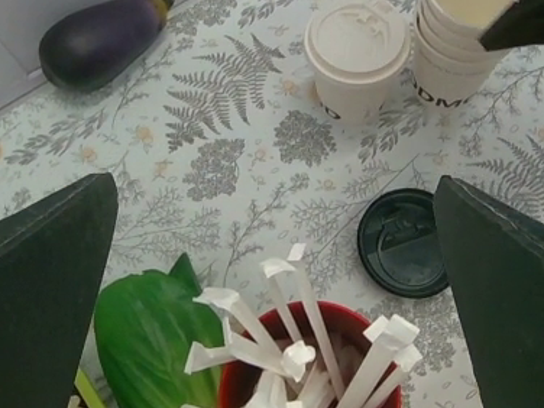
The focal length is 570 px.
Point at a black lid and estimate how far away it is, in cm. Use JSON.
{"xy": [397, 232], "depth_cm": 49.4}
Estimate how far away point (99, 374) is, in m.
0.468
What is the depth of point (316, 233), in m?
0.517
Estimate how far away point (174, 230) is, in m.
0.527
